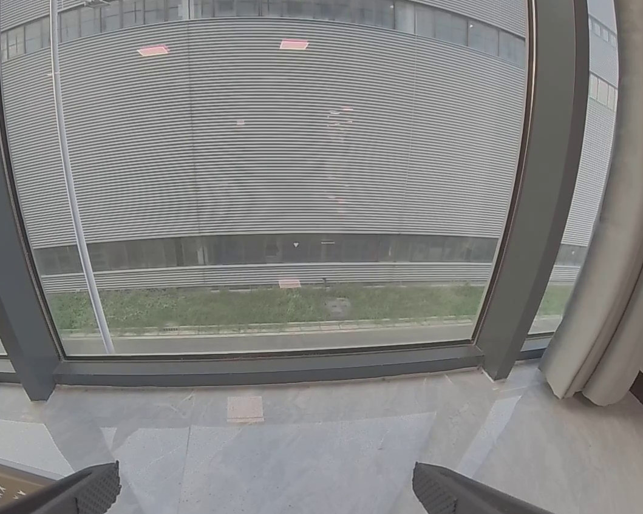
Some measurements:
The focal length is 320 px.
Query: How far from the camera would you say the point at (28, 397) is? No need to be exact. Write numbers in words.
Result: Six hundred thirty-nine millimetres.
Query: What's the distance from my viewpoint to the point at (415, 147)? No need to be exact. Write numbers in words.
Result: Eight hundred thirty-two millimetres.
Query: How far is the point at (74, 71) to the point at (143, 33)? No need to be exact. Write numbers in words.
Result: One hundred eighty-eight millimetres.
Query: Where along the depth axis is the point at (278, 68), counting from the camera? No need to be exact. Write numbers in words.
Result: Six hundred ninety millimetres.
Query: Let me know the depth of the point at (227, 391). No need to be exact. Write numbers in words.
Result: Eight hundred twenty-eight millimetres.
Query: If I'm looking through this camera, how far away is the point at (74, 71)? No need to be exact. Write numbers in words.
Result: Five hundred sixty-three millimetres.
